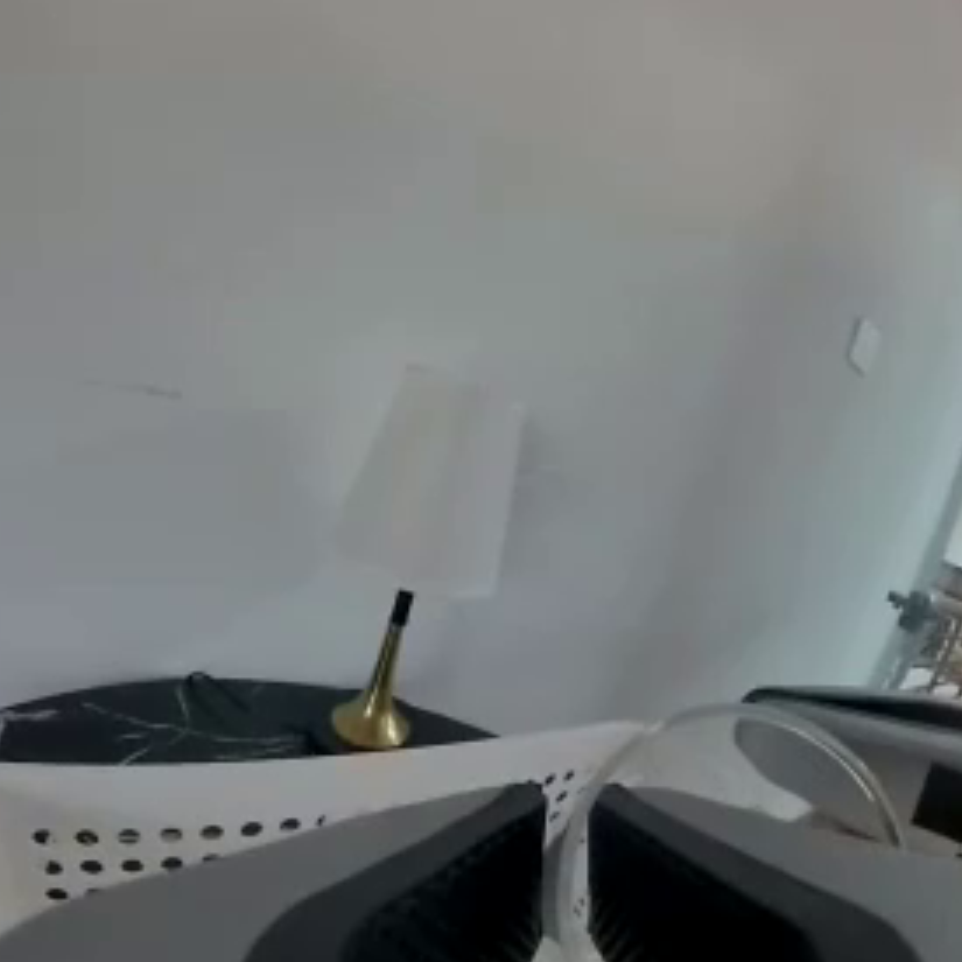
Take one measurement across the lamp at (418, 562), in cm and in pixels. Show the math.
True size ≈ 14.1 cm
Edge pixels: (341, 548), (496, 577)
Size in pixels = √((496 - 341)² + (577 - 548)²) = 158 px
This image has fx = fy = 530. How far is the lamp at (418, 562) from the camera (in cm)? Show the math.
Depth = focal length · true size / size in pixels = 530 · 14.1 / 158 = 47.3 cm
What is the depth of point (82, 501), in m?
0.394
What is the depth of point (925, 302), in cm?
102.6
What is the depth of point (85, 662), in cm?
43.1
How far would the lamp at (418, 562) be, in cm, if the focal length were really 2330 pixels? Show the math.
Depth = focal length · true size / size in pixels = 2330 · 14.1 / 158 = 207.9 cm
